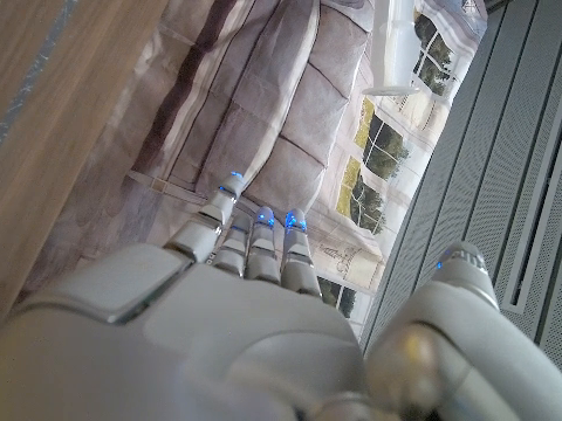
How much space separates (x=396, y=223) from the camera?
816mm

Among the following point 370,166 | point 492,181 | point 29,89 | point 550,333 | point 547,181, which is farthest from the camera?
point 492,181

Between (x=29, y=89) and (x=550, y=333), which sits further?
(x=550, y=333)

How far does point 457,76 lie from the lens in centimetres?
87.5

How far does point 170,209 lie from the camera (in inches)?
22.17

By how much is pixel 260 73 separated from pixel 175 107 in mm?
194

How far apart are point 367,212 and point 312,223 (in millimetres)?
225

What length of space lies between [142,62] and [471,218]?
1556 millimetres

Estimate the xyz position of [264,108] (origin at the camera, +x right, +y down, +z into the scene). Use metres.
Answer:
(-0.035, -0.206, 0.577)

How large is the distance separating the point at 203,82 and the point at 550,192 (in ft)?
4.807

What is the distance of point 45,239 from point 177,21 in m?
0.465

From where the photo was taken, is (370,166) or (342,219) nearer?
(342,219)

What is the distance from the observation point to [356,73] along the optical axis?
0.695 m

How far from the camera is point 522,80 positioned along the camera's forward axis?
1.409 m

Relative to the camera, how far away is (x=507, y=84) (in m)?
1.469

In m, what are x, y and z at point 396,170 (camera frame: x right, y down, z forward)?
(0.368, -0.118, 0.815)

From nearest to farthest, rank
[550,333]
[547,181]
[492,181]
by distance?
[550,333], [547,181], [492,181]

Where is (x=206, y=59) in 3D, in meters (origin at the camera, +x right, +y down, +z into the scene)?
(-0.153, -0.291, 0.561)

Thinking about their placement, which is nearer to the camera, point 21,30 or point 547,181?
point 21,30

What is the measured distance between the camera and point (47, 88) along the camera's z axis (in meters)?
0.315

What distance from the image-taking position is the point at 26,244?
0.429m

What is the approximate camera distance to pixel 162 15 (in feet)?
1.832

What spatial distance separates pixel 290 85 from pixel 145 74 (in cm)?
29.9
